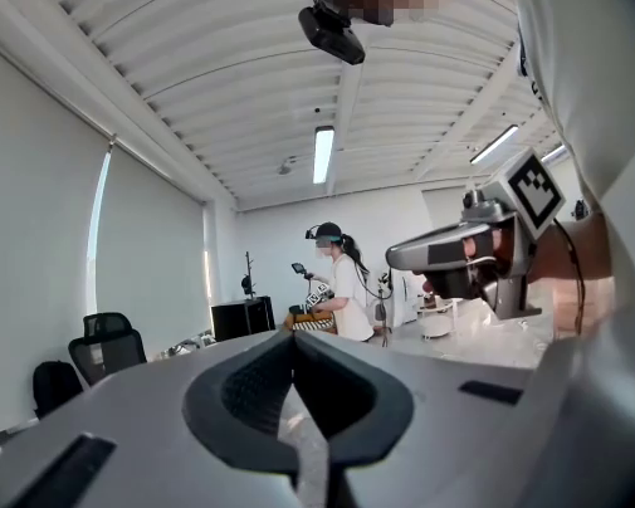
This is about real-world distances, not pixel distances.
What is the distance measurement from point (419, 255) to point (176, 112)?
2.426 metres

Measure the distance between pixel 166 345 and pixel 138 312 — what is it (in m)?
0.519

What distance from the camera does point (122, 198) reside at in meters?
1.189

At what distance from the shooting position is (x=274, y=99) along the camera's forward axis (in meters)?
1.609

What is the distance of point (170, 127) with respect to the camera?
4.906 feet

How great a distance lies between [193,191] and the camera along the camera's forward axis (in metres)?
2.399

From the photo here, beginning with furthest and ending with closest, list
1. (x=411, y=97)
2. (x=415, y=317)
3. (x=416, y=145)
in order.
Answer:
(x=415, y=317) → (x=416, y=145) → (x=411, y=97)

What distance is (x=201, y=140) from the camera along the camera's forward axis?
1867mm

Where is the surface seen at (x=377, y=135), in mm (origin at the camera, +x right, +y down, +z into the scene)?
(972, -1798, 2588)

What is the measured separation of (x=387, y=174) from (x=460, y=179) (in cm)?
234.1

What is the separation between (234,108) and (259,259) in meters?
2.849

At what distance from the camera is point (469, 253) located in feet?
0.544

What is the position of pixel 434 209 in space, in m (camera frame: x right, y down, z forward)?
(2.879, -1.038, 4.301)

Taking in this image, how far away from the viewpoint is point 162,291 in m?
1.673

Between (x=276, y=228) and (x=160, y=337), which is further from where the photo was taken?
(x=276, y=228)

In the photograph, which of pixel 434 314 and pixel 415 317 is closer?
pixel 434 314

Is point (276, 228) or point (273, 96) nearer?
point (273, 96)

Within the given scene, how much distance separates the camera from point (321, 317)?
11.642 ft

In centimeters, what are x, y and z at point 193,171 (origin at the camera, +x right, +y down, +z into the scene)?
(-170.9, -113.6, 215.3)

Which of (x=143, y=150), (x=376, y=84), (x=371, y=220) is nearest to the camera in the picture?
(x=143, y=150)

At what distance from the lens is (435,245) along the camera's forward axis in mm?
183

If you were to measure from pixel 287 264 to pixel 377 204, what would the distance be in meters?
2.394

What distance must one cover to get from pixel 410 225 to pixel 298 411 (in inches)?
158.25
